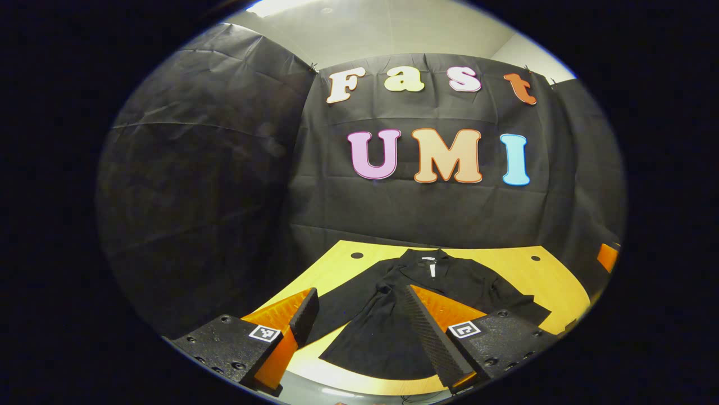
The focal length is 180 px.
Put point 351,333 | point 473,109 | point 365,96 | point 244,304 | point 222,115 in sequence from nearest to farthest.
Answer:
1. point 351,333
2. point 222,115
3. point 244,304
4. point 473,109
5. point 365,96

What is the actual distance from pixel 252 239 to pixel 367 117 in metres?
0.912

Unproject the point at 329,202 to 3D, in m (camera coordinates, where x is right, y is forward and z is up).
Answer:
(-0.169, 0.994, 0.011)

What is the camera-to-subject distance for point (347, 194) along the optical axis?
96.6 centimetres

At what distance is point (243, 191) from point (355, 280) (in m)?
0.590

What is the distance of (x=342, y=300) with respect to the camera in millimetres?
403

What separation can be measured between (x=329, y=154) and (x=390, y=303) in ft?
2.907

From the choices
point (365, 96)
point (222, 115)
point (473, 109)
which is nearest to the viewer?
point (222, 115)

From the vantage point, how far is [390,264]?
584 mm

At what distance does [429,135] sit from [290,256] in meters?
1.102

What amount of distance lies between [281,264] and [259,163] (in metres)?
0.645

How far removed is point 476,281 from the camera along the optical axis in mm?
408

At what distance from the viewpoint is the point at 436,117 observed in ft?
2.369

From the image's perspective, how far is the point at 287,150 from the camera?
0.929m

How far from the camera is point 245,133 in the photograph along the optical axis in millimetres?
584

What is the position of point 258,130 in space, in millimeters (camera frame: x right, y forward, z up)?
(-466, 661, 390)

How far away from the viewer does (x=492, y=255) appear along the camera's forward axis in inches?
21.32

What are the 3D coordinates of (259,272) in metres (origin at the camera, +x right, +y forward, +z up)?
(-0.488, 0.715, -0.378)

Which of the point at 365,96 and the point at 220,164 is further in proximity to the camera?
the point at 365,96

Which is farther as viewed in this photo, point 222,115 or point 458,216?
point 458,216

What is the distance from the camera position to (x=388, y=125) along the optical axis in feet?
2.725

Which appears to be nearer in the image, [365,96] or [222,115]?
[222,115]

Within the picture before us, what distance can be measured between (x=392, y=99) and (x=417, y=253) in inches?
34.21
